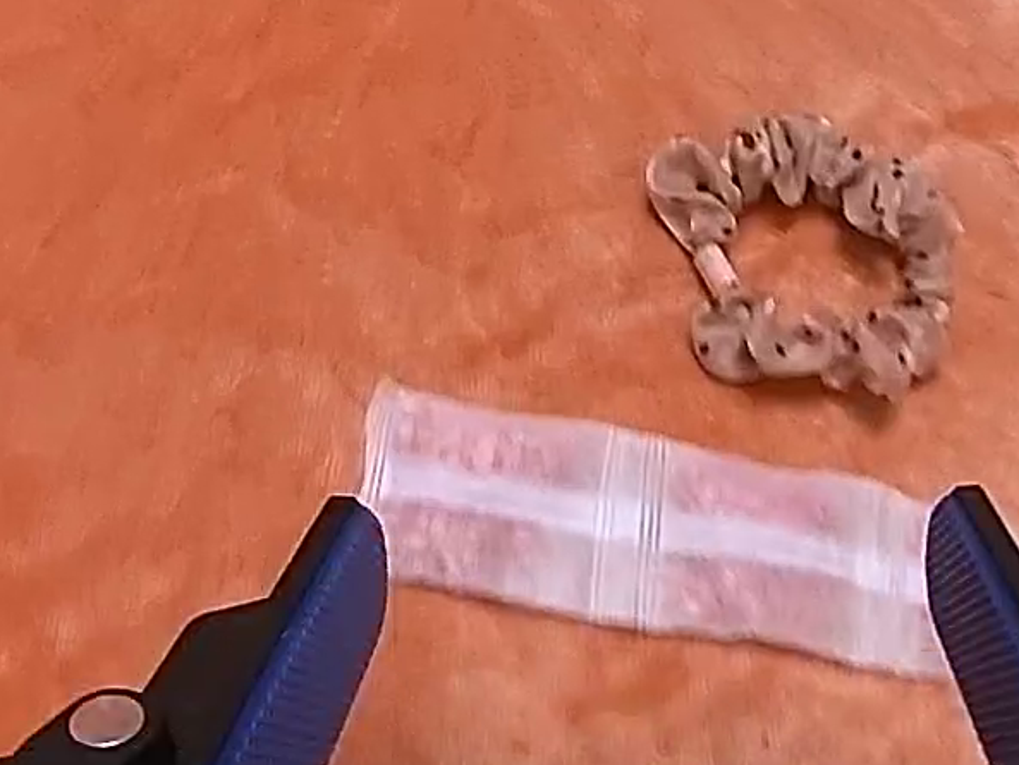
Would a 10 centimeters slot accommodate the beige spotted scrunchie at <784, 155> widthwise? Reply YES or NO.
YES

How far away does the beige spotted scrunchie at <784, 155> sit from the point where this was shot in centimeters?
24.4

